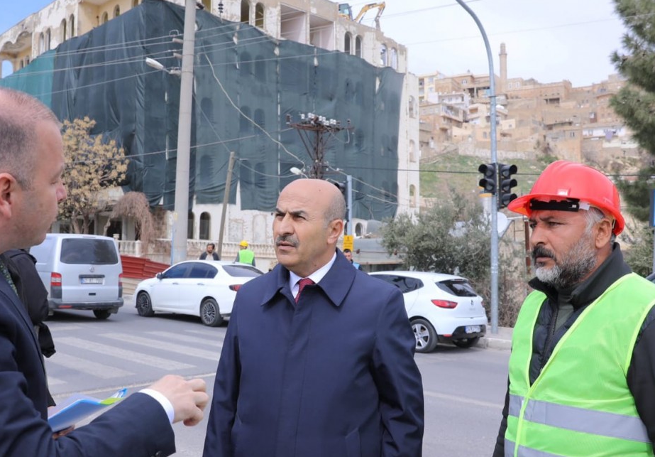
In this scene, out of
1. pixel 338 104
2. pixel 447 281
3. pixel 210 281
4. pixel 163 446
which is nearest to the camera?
pixel 163 446

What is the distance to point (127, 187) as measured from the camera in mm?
39149

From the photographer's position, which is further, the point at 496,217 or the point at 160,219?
the point at 160,219

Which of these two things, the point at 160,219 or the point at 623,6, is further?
the point at 160,219

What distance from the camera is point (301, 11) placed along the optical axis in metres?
47.5

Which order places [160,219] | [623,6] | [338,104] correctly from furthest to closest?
[338,104]
[160,219]
[623,6]

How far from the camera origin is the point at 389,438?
2638mm

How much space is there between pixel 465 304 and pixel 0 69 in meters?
51.2

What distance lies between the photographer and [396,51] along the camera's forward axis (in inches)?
2160

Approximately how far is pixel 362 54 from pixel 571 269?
5114 cm

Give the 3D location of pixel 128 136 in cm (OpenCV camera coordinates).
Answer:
(-1110, -515, 3912)

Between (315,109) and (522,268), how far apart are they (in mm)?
28863

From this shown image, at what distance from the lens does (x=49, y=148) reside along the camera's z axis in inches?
65.5

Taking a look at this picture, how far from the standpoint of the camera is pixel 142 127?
3842cm

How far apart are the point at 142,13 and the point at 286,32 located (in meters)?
13.6

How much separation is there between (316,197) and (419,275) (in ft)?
36.6

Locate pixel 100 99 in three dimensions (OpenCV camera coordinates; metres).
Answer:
(-13.36, -7.59, 41.19)

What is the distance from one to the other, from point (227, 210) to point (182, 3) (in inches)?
483

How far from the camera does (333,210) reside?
9.93 ft

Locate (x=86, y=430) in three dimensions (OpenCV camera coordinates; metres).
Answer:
(-0.54, 0.46, 1.56)

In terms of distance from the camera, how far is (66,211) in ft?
119

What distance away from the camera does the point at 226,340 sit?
113 inches

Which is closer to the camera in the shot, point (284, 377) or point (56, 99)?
point (284, 377)
